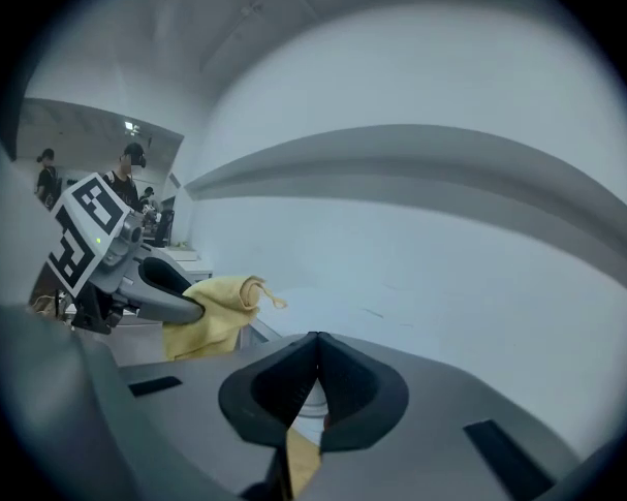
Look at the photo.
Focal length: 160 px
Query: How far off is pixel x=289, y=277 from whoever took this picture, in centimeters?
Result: Approx. 62.9 centimeters
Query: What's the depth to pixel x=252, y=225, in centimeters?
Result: Approx. 80.1 centimeters
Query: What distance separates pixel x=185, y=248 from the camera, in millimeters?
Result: Approx. 1351 millimeters
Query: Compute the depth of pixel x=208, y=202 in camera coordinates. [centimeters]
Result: Approx. 123.9 centimeters
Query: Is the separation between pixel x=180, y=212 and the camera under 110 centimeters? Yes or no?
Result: No
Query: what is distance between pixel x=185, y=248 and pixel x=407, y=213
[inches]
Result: Approx. 72.9 inches
